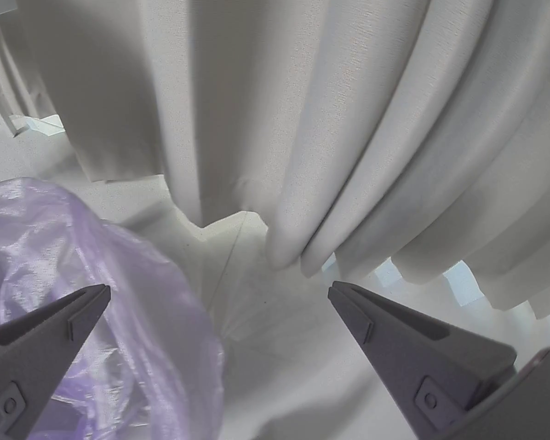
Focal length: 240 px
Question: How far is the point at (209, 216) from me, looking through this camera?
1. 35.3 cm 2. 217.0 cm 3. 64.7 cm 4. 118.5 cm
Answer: 1.

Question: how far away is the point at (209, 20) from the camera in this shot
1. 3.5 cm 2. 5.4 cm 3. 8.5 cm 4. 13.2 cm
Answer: 4.

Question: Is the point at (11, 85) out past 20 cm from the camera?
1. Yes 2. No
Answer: 1.

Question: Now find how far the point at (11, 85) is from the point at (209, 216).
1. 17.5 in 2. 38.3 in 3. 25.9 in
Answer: 3.

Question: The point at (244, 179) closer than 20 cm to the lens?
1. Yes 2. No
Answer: 2.

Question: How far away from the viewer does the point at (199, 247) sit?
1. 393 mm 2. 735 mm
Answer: 1.

